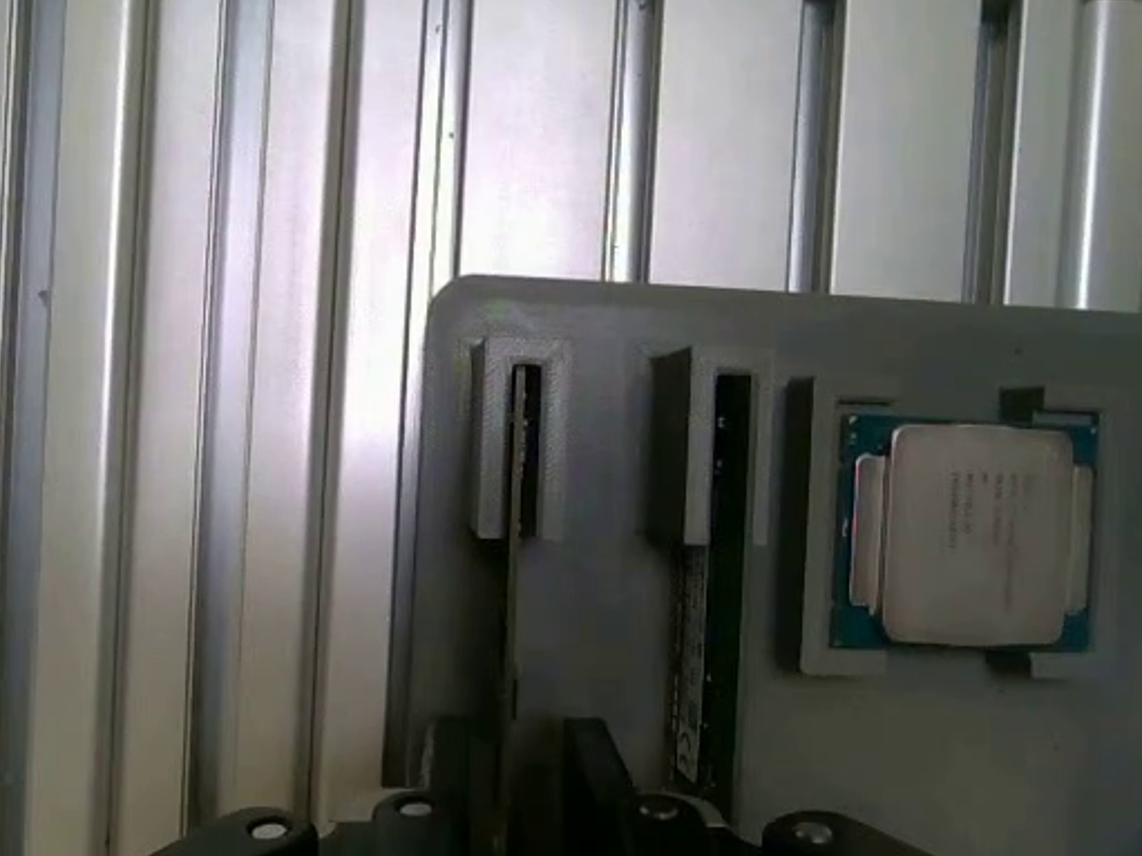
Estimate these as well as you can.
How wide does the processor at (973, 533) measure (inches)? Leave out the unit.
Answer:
2.0
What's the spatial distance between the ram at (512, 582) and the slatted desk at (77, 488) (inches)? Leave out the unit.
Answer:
3.5
